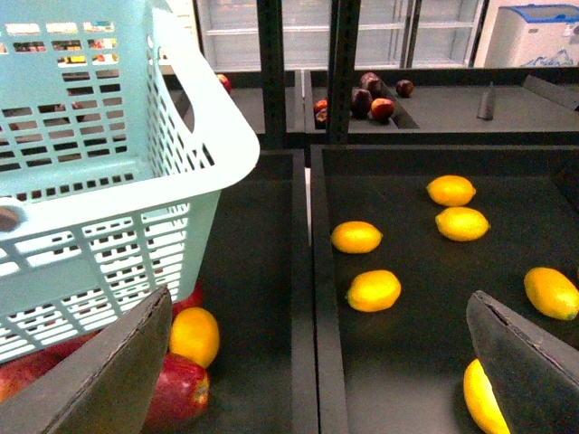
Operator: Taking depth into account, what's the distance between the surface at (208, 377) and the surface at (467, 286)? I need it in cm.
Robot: Roughly 41.4 cm in a straight line.
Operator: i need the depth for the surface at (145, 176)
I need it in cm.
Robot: 44.9 cm or so.
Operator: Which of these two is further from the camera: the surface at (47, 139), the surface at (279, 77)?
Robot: The more distant is the surface at (279, 77).
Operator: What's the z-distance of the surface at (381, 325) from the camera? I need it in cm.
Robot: I'd say 50.3 cm.
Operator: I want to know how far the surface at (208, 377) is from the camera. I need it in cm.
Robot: That's 43.1 cm.
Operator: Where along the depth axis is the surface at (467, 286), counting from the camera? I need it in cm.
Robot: 57.1 cm or so.
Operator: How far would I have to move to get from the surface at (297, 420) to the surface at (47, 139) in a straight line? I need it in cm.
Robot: approx 39.4 cm
